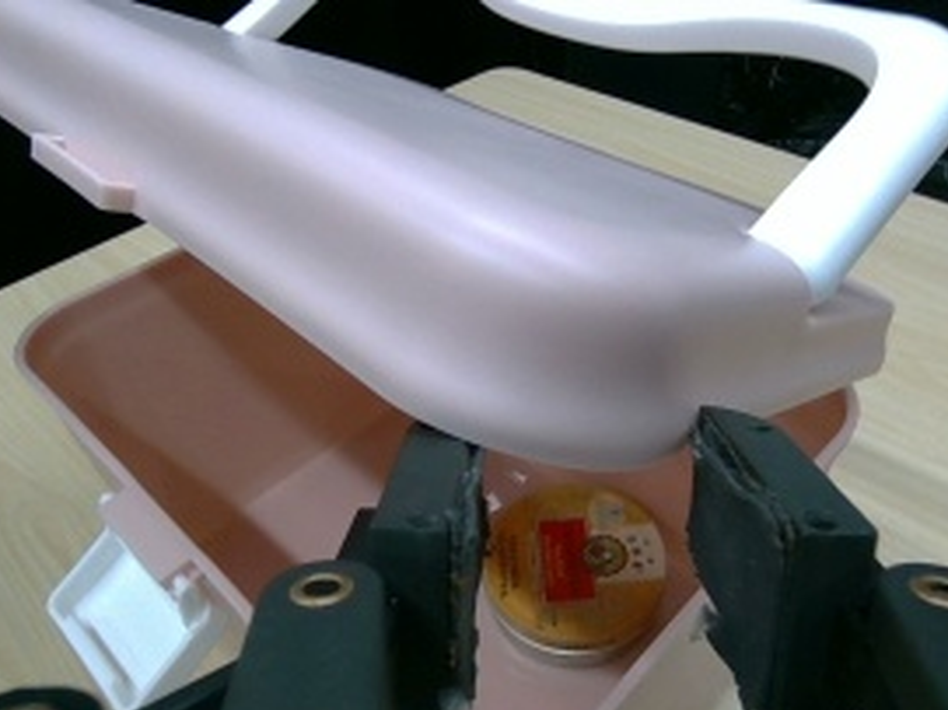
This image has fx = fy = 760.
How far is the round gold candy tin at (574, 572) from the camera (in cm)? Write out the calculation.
Physical size ≈ 7.2 cm
Edges: (559, 662), (589, 486)
Size in pixels = √((589 − 559)² + (662 − 486)²) = 179 px
Distance from the camera = focal length × physical size / size in pixels = 760 × 7.2 / 179 = 30.6 cm
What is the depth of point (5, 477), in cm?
36.5
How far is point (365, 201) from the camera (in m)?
0.091
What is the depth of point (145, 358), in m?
0.272
